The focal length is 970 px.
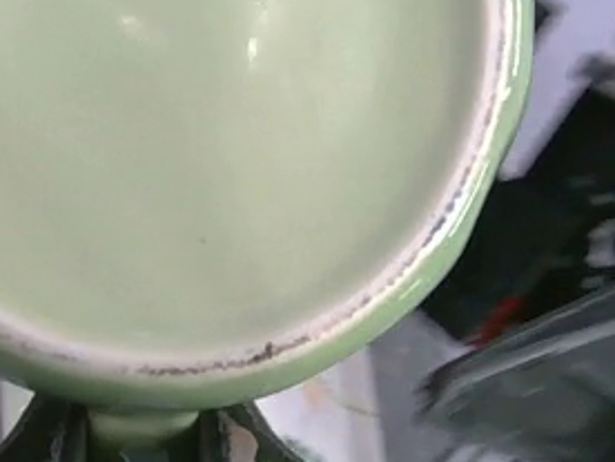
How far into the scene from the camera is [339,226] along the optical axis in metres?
0.099

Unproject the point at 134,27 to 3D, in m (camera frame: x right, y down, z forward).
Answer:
(-0.017, -0.020, 0.092)

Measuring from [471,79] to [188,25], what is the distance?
0.029 metres

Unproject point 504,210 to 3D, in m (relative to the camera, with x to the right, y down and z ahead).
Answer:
(0.057, -0.006, 0.296)

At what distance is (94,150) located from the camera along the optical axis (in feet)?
0.305

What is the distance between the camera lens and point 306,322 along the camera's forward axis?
99mm

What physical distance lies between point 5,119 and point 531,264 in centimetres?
21.6

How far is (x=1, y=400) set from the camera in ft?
1.435

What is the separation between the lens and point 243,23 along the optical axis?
9.4 cm

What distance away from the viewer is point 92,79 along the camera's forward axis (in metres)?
0.092

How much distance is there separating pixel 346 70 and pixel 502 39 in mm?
16

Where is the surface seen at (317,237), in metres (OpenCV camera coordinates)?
(0.001, 0.001, 0.098)

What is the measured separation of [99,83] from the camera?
9.2 centimetres

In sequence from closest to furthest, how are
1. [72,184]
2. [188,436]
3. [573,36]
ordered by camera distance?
[72,184]
[188,436]
[573,36]

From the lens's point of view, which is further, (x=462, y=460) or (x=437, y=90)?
(x=462, y=460)

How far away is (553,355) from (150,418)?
12.0 cm

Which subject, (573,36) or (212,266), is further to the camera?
(573,36)

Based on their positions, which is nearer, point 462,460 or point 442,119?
point 442,119

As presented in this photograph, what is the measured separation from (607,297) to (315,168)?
135 millimetres

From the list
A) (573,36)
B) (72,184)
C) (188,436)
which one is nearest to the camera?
(72,184)

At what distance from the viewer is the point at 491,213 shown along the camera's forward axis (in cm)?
29.9

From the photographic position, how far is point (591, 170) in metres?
0.296

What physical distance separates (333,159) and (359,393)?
59.0cm
